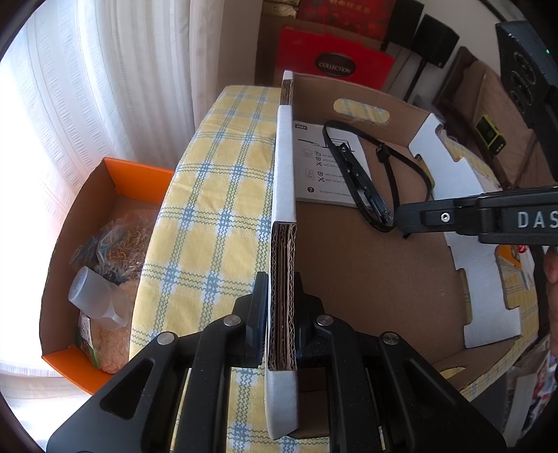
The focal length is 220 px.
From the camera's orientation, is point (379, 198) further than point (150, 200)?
No

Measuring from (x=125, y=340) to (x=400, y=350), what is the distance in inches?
11.05

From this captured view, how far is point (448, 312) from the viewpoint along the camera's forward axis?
125 mm

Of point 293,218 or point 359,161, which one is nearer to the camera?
point 293,218

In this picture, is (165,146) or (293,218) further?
(165,146)

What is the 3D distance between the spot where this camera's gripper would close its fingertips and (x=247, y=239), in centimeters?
3.5

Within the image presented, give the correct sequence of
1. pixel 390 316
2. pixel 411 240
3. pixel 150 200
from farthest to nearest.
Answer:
1. pixel 150 200
2. pixel 411 240
3. pixel 390 316

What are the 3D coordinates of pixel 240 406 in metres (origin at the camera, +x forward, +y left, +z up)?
(0.089, 0.021, -0.104)

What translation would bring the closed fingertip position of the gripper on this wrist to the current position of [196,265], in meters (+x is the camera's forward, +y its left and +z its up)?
(0.002, 0.052, 0.008)

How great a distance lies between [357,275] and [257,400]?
0.103 m

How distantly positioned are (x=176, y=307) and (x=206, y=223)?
0.203 feet

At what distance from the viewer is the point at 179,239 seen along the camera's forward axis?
139 mm

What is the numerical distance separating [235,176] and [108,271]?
22.0 centimetres

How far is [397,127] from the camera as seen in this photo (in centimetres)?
20.4

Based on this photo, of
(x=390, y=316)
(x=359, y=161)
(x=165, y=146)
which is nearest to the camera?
(x=390, y=316)

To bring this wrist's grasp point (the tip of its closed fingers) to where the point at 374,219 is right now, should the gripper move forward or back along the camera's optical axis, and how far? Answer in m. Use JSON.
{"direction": "forward", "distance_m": 0.021}

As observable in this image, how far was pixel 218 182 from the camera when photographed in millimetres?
166

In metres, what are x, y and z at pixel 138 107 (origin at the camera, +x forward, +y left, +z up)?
(0.246, 0.214, 0.181)

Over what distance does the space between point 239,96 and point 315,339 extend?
27.8 centimetres

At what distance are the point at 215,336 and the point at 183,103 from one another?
34.6 cm

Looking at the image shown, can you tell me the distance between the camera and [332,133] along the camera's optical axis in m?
0.206

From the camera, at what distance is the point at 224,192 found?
0.530 ft

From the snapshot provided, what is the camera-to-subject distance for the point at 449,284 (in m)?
0.137

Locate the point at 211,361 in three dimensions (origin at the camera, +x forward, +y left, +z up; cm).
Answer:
(5.5, 2.1, -4.3)

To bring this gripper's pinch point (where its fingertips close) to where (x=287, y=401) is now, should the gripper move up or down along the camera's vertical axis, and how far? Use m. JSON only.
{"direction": "down", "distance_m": 0.021}

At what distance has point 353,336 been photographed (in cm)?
6.8

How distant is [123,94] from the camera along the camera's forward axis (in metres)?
0.212
